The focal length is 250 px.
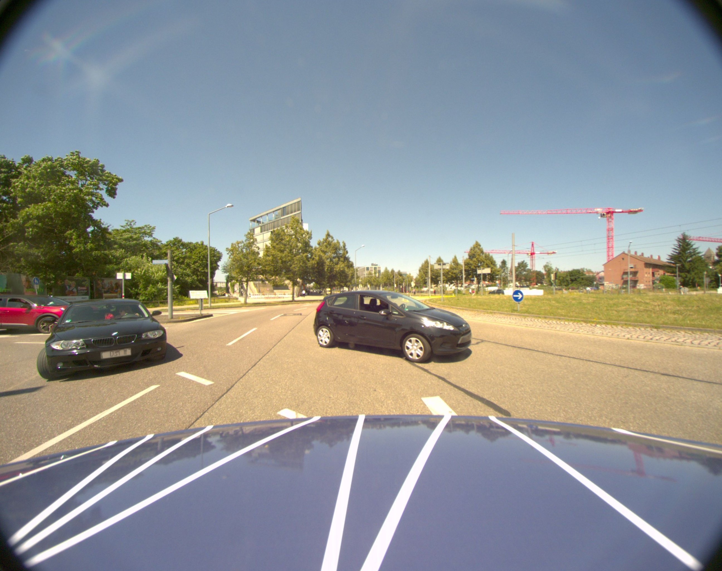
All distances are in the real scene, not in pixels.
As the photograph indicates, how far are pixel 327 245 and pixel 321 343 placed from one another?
40.3 m

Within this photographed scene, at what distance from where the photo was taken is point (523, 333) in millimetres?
8239

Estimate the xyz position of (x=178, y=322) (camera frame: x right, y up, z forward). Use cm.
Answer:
(-928, -174, 1276)

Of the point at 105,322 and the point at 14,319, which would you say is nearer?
the point at 105,322

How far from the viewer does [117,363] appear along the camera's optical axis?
186 inches

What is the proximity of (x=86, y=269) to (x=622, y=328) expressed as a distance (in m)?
46.0

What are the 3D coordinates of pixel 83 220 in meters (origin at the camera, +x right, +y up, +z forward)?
(-29.48, 7.11, 26.81)

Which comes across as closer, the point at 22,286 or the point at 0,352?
the point at 0,352

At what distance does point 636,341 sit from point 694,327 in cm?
259

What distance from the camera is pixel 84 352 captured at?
4541 millimetres

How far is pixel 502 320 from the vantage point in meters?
10.7

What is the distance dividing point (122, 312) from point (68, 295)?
30836 millimetres

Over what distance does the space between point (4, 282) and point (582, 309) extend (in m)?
40.9

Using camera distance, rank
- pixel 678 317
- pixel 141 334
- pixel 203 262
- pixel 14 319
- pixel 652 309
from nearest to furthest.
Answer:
pixel 141 334 < pixel 678 317 < pixel 14 319 < pixel 652 309 < pixel 203 262

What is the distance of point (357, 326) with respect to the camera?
18.7 feet

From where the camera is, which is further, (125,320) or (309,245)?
(309,245)

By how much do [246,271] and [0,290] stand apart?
1846 centimetres

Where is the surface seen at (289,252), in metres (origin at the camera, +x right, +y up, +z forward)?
(-10.80, 5.37, 37.67)

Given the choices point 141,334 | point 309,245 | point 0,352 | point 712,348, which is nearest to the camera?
point 141,334

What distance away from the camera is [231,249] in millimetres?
29320

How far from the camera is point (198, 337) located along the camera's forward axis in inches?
365

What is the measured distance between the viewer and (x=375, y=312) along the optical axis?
574 centimetres

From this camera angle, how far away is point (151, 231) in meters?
53.2
